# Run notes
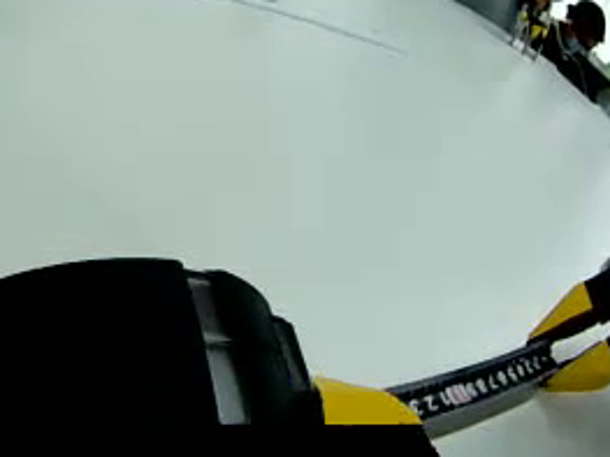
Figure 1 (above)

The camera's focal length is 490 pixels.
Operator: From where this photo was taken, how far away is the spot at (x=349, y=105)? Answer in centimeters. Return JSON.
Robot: {"result_cm": 38.6}
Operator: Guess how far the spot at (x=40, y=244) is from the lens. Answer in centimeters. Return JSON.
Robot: {"result_cm": 16.6}
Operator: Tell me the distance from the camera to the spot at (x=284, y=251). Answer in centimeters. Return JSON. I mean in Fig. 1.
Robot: {"result_cm": 23.5}
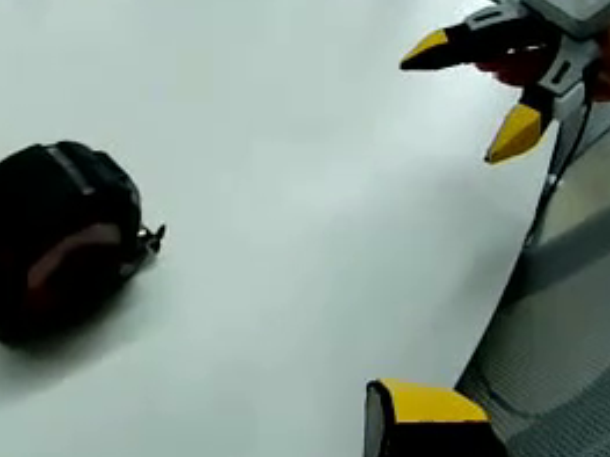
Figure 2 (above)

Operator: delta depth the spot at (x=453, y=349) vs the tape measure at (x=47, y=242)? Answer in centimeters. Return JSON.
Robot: {"result_cm": 15.9}
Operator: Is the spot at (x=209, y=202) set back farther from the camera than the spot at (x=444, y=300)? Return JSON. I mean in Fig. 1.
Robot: {"result": false}
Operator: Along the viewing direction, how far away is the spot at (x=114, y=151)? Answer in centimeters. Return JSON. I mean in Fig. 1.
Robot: {"result_cm": 21.9}
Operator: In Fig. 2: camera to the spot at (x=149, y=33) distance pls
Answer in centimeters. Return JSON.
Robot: {"result_cm": 46.0}
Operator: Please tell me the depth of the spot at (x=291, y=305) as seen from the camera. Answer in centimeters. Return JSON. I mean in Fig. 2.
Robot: {"result_cm": 29.1}
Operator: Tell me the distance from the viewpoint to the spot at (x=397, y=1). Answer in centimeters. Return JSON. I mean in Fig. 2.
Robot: {"result_cm": 98.4}
